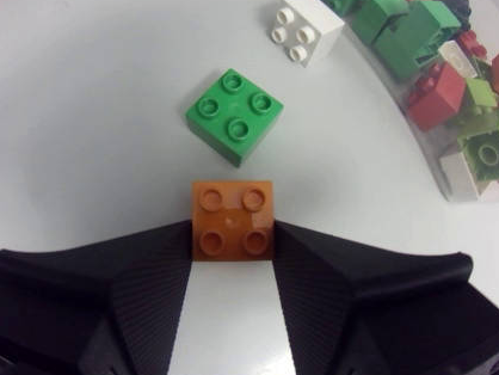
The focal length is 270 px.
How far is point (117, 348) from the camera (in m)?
0.039
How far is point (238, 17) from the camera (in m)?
0.157
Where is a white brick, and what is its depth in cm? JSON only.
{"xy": [306, 25], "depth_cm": 12.4}
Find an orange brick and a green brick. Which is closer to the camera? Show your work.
Orange brick: at (232, 221), depth ≈ 9.4 cm
Green brick: at (236, 115), depth ≈ 11.6 cm
Compare the depths: 9.4 < 11.6
Answer: orange brick
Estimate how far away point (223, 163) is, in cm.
12.9
